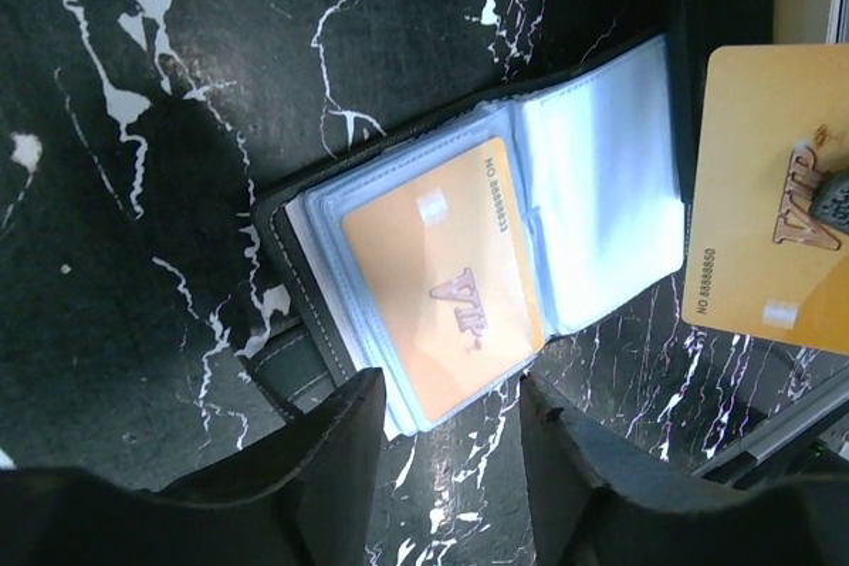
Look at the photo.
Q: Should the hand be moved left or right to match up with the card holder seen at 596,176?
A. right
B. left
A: A
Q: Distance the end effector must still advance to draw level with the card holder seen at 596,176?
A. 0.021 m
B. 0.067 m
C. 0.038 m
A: B
